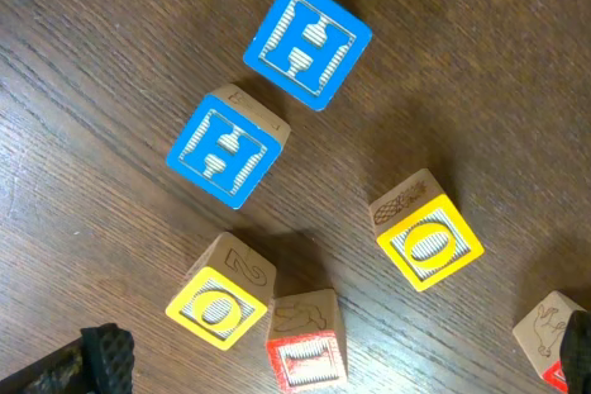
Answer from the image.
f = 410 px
Query: narrower than 2 inches, the block at (313, 38)?
Result: Yes.
Query: How far from the camera would you say the block at (313, 38) is, in inches?
Result: 4.9 inches.
Query: What is the distance between the cube at (220, 304) and the block at (313, 38), measured point to point, in inches?
Result: 4.1 inches.
